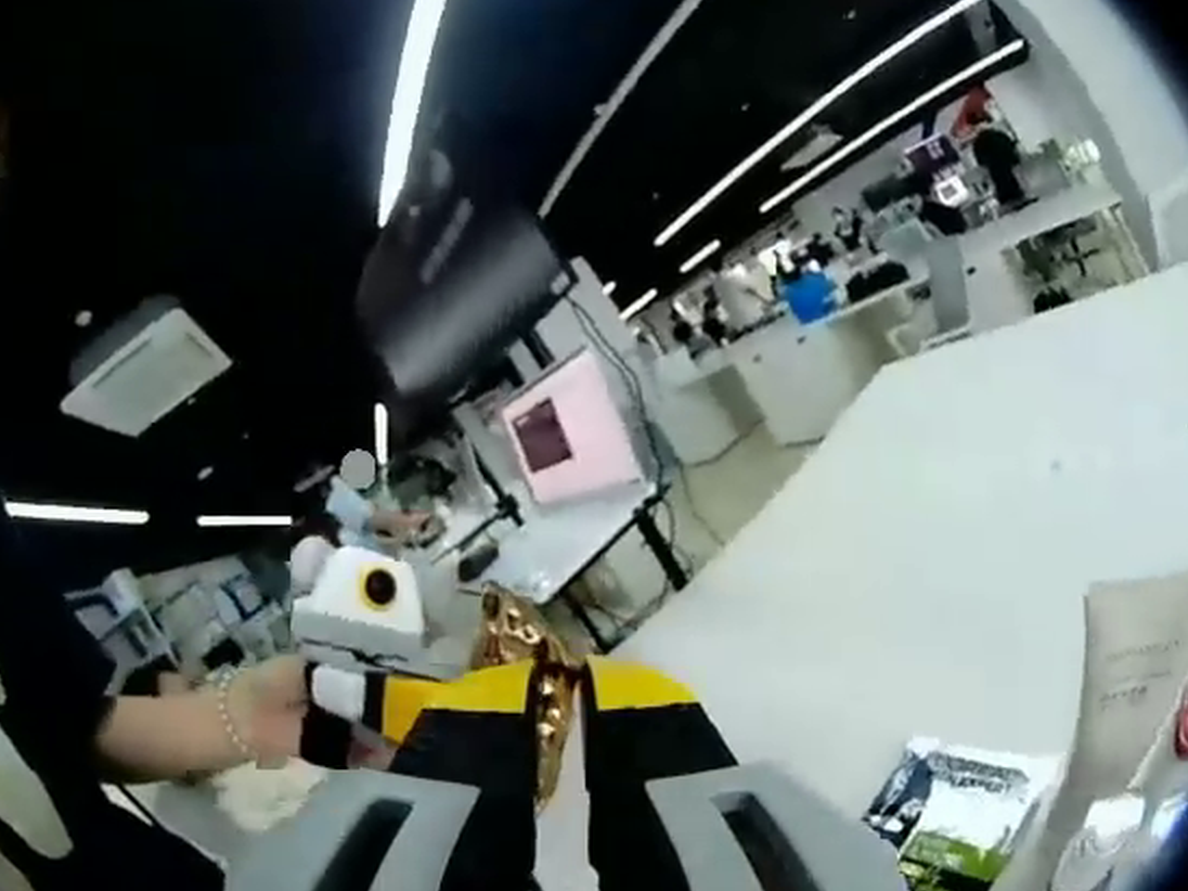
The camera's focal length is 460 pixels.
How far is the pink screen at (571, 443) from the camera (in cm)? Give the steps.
True size ≈ 21.1 cm
Opposite edges: (547, 376), (589, 491)
Apparent size = sqrt((589 - 547)^2 + (491 - 376)^2) = 122 px
Distance from the camera = focal length * true size / apparent size = 460 * 21.1 / 122 = 79.6 cm
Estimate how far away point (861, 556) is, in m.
0.43
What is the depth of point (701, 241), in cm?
482.2
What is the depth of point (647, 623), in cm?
60.3
